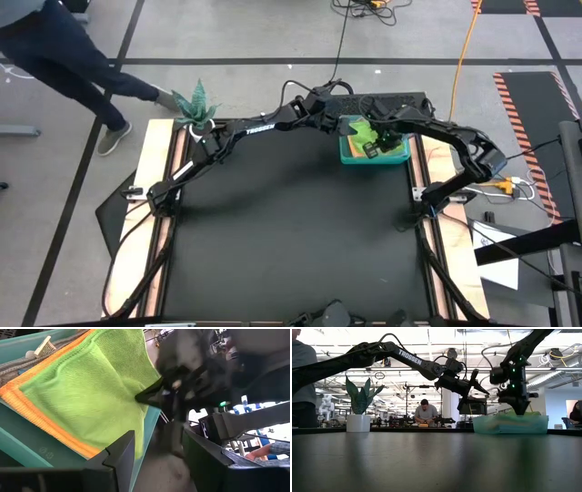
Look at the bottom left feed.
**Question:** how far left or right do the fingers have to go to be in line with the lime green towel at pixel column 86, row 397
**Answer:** 8.1 cm to the left

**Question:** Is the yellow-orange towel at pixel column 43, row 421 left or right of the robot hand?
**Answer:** left

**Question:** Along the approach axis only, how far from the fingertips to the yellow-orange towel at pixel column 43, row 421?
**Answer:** 2.9 cm

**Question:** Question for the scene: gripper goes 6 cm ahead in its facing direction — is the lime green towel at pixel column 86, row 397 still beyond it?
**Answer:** yes

